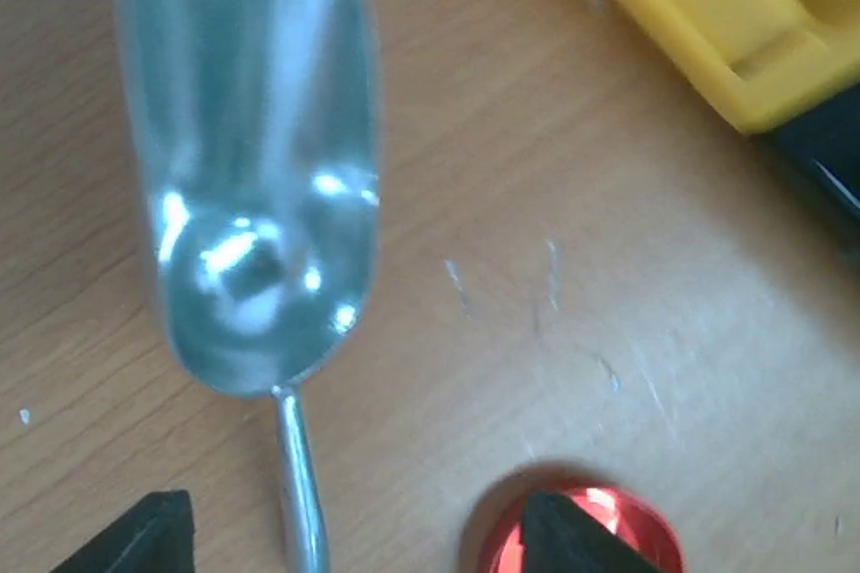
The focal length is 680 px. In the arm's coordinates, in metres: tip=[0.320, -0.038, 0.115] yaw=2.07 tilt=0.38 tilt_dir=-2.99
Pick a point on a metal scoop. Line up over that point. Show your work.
Metal scoop: at (248, 52)
Going straight down, the gripper lands at: (311, 381)
Gap right in the picture ≈ -0.016 m
Gap up in the picture ≈ 0.082 m
Picture right, in the arm's axes = (cos(yaw), sin(yaw)) = (cos(2.07), sin(2.07)) = (-0.479, 0.878)
Picture up, in the arm's axes = (-sin(yaw), cos(yaw)) = (-0.878, -0.479)
Move = gap right × picture right + gap up × picture up = -0.016 × (-0.479, 0.878) + 0.082 × (-0.878, -0.479) = (-0.064, -0.053) m
New position = tip + move = (0.320, -0.038) + (-0.064, -0.053) = (0.256, -0.091) m
Length of the move = √((-0.064)² + (-0.053)²) = 0.083 m
Already lined up (within 0.02 m)? 0.083 ≥ 0.02, so no
